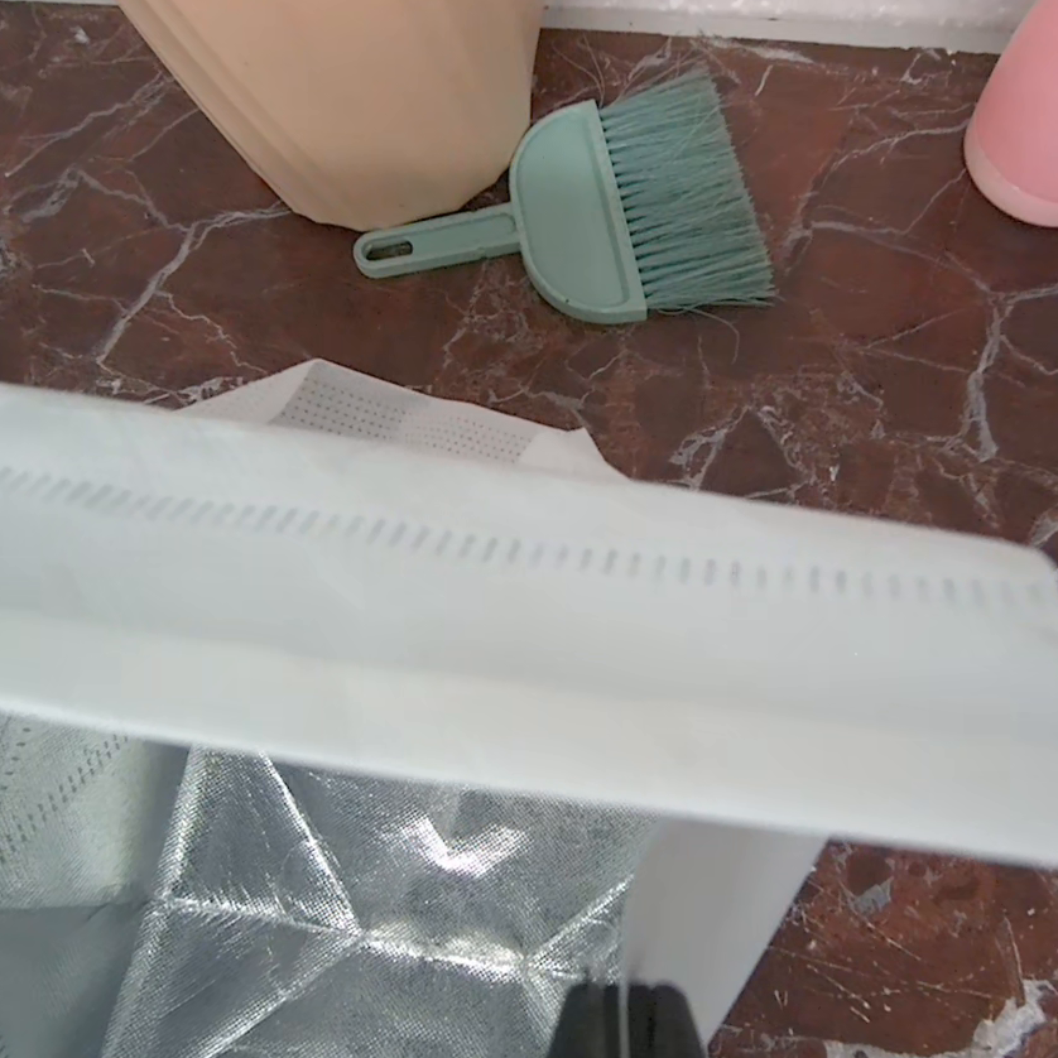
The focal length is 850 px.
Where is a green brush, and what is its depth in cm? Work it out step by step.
Location: (634, 234)
Edge pixels: (388, 277), (744, 184)
Size in pixels = sqrt((744 - 388)^2 + (277 - 184)^2) = 368 px
Actual size ≈ 18.0 cm
Depth = focal length * actual size / size in pixels = 850 * 18.0 / 368 = 41.6 cm
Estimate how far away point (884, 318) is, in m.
0.411
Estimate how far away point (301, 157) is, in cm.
36.6
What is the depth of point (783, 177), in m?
0.437
